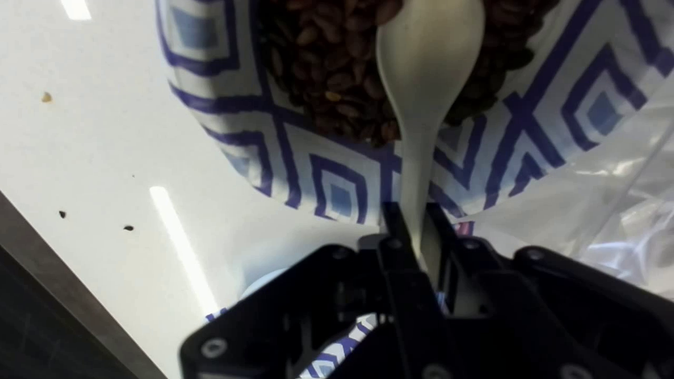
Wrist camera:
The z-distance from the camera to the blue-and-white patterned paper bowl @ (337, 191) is 16.1 centimeters.
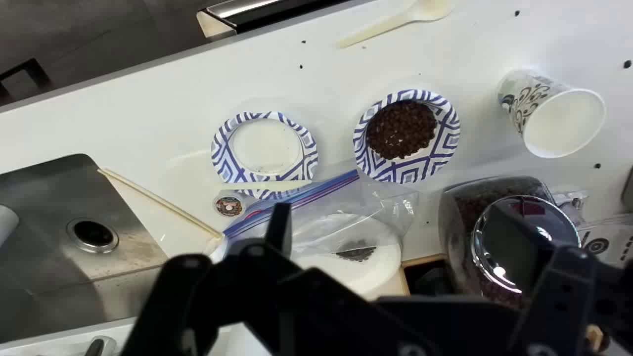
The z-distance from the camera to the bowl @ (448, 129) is 51.2 centimeters.
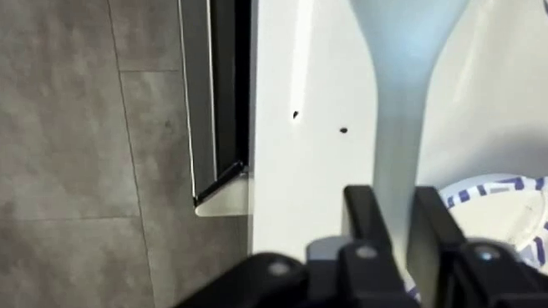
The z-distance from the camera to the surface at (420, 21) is 15.5 centimeters.
